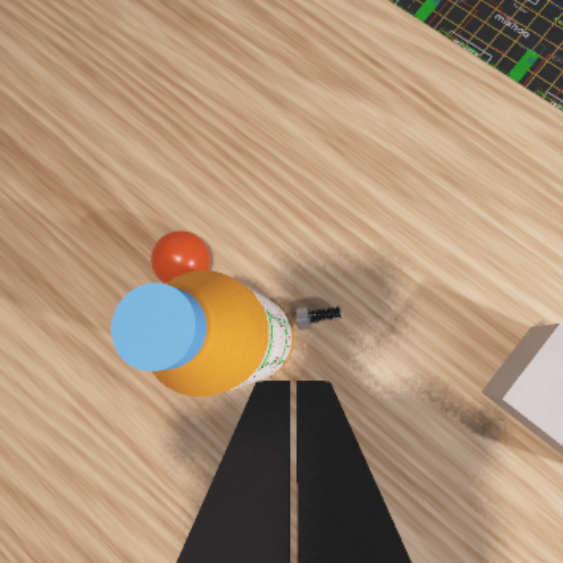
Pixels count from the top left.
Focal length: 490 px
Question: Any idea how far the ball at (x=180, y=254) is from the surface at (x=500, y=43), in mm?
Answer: 989 mm

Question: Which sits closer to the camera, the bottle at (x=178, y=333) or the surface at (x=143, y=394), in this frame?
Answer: the bottle at (x=178, y=333)

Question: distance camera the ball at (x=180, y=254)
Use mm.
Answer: 317 mm

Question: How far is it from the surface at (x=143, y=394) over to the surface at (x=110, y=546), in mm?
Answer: 101 mm

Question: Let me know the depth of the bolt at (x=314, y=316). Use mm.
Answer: 327 mm

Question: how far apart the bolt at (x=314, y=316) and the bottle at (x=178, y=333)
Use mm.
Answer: 170 mm

